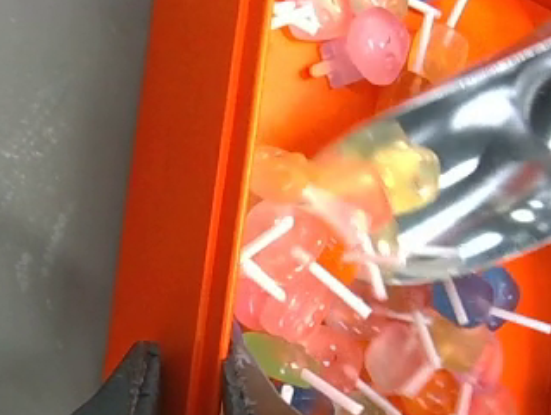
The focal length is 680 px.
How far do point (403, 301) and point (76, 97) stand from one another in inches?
4.55

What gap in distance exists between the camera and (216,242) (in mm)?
132

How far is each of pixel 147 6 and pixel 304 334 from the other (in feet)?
0.329

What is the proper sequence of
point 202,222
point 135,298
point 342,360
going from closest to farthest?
point 202,222 < point 135,298 < point 342,360

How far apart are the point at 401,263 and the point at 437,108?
0.043 m

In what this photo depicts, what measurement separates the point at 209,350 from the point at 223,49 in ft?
0.202

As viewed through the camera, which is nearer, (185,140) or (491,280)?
(185,140)

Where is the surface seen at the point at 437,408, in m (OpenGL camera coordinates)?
(0.051, -0.064, -0.218)

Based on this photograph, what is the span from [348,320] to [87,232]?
0.266ft

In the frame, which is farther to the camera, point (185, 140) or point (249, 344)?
point (249, 344)

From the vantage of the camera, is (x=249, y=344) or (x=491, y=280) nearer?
(x=249, y=344)

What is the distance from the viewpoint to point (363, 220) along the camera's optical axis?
18.2 centimetres

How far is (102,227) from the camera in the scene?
0.173m

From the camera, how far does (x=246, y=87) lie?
0.136 m

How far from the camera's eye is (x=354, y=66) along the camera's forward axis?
0.703ft

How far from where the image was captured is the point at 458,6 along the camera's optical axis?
0.245m

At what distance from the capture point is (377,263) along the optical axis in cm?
19.0

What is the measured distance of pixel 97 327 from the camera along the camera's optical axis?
0.170 meters

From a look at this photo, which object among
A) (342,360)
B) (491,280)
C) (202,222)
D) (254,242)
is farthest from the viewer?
(491,280)

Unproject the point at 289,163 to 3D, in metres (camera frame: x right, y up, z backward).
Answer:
(0.003, 0.011, -0.182)

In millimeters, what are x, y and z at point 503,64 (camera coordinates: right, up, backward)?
(59, 37, -190)

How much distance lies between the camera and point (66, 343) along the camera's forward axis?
6.50 inches

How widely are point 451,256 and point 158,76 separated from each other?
0.095m
